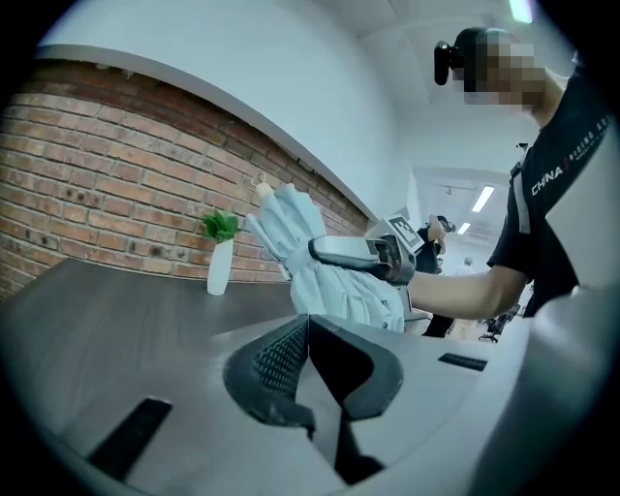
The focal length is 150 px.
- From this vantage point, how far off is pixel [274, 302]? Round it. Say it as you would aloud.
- fifty-eight centimetres
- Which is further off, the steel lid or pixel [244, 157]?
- not in the image
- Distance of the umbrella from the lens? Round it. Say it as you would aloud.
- sixteen centimetres
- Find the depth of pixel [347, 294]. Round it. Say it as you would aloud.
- twelve centimetres
